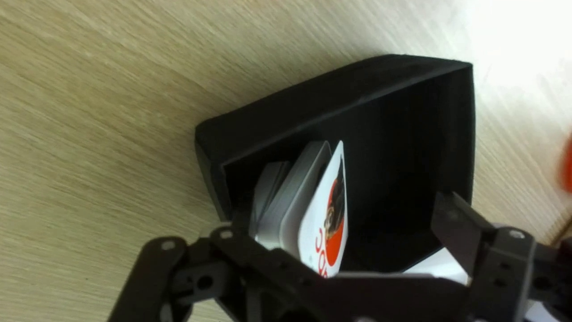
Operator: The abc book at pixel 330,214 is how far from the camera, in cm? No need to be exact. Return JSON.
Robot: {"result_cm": 20}
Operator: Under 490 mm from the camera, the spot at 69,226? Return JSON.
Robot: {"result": true}
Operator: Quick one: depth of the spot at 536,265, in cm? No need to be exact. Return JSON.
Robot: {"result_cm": 11}
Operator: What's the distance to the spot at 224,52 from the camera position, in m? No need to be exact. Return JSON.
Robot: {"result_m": 0.20}
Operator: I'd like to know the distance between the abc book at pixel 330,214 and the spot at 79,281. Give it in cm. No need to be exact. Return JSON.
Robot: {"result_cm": 17}
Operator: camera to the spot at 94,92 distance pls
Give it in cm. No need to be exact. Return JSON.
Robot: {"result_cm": 18}
